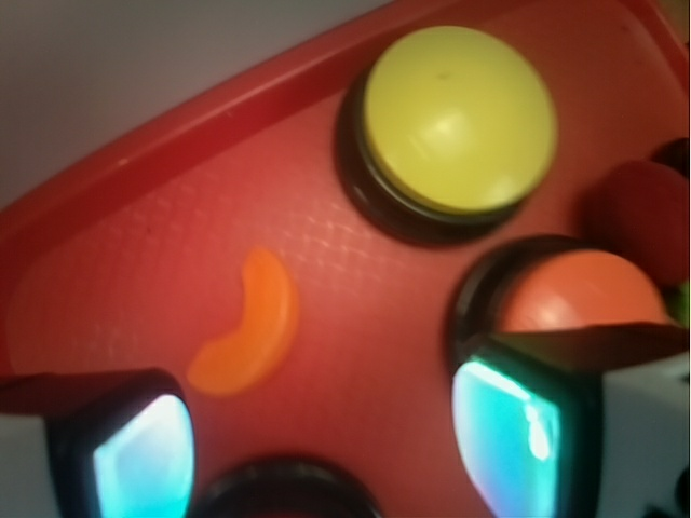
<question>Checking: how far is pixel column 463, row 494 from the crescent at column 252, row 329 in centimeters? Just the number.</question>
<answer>11.3</answer>
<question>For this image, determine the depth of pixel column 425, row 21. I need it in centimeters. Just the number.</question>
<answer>15.2</answer>
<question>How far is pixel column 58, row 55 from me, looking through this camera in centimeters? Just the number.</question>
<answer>14.1</answer>
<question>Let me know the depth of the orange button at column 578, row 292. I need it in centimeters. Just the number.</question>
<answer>11.8</answer>
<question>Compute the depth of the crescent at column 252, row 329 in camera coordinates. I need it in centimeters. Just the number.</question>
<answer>13.6</answer>
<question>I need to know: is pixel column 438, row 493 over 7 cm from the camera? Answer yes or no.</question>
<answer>yes</answer>
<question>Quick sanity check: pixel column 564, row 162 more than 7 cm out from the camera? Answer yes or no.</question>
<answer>yes</answer>
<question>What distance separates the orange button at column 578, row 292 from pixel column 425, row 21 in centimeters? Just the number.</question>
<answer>13.0</answer>
